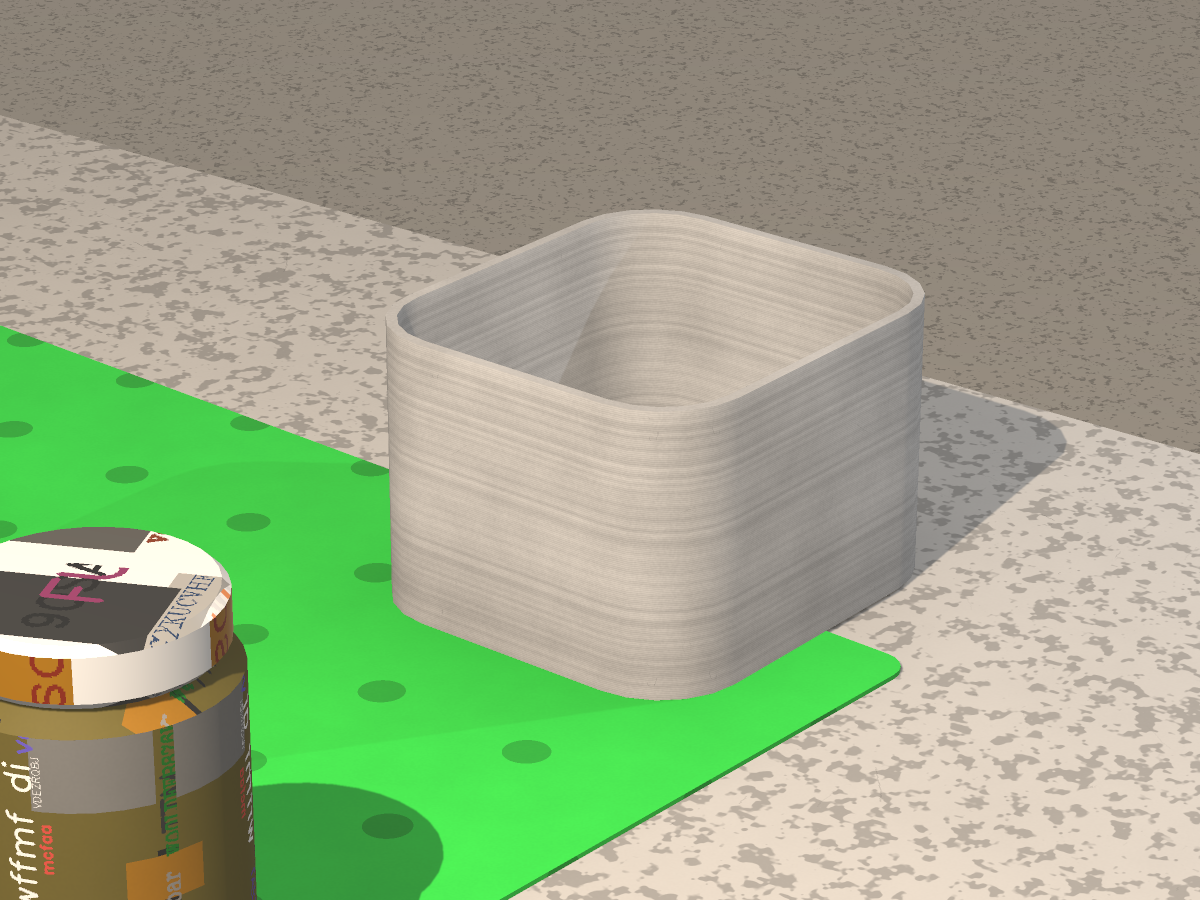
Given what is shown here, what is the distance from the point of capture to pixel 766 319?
1.141 metres

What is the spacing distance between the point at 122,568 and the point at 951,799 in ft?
0.818

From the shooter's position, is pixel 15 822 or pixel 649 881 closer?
pixel 15 822

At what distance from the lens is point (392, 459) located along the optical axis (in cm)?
108.3

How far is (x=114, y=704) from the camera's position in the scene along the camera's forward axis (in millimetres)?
831

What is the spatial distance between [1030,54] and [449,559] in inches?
113.05

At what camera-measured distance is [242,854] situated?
86.8 centimetres

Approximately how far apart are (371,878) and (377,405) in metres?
0.300

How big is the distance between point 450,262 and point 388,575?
253 mm

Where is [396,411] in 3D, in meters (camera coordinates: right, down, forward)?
(-0.056, -0.011, 1.073)

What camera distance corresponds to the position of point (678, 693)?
1048mm

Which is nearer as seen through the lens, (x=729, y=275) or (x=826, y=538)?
(x=826, y=538)

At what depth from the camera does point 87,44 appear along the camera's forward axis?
3.904 metres

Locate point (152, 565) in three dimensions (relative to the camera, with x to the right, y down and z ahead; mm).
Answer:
(-99, 25, 861)

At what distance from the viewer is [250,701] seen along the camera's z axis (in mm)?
1047

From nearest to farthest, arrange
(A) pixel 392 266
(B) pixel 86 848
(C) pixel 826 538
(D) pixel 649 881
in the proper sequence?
1. (B) pixel 86 848
2. (D) pixel 649 881
3. (C) pixel 826 538
4. (A) pixel 392 266

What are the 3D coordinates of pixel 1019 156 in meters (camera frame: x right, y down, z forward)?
(0.387, -0.271, 3.599)

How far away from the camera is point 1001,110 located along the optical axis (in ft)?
12.201

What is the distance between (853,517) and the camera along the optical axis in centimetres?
108.2

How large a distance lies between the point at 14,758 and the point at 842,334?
0.364 metres

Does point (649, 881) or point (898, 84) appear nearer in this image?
point (649, 881)

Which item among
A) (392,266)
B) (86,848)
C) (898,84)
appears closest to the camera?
(86,848)

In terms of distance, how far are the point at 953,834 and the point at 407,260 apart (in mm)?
432
